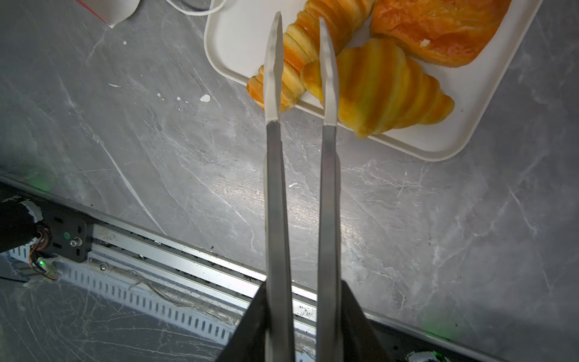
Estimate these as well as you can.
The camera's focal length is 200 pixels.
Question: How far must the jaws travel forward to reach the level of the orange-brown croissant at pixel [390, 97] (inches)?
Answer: 4.7

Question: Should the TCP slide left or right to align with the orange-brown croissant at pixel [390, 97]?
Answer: right

